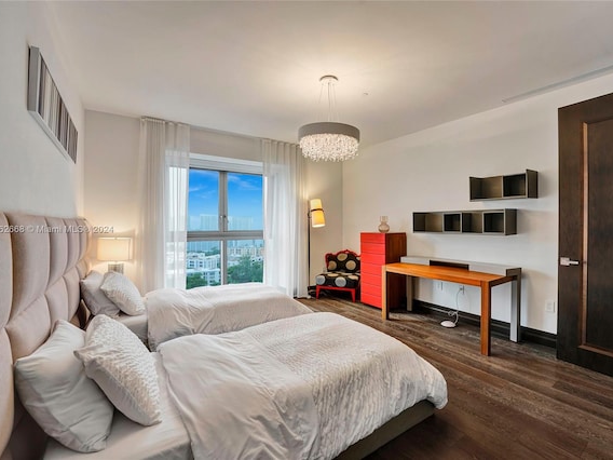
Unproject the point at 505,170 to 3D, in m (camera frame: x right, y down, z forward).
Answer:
(2.30, -0.69, 3.34)

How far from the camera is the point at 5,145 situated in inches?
48.9

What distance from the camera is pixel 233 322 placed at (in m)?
2.71

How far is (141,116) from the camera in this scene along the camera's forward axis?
389 cm

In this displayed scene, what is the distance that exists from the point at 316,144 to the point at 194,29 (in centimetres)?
123

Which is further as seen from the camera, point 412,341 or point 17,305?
point 412,341

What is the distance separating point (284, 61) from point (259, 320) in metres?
2.28

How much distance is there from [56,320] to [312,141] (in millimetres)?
2150

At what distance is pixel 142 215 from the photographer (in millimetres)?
3899

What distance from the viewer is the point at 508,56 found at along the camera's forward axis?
7.65 ft

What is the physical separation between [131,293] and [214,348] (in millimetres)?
1263

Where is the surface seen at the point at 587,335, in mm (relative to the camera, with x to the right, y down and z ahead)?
(2448, 916, 2477)

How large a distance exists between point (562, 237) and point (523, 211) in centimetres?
61

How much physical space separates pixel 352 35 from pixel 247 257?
3.89 metres

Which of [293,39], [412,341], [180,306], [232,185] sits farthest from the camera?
[232,185]

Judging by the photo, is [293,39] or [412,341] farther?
[412,341]

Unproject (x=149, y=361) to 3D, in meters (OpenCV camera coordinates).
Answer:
(-0.79, 0.66, 1.54)

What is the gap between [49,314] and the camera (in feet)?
5.00

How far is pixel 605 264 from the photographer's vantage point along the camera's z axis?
7.77 ft

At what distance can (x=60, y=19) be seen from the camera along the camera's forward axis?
6.83 ft

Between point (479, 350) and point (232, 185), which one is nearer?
point (479, 350)

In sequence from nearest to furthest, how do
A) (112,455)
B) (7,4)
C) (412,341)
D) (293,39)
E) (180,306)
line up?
(112,455), (7,4), (293,39), (180,306), (412,341)

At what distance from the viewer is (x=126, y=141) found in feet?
12.7
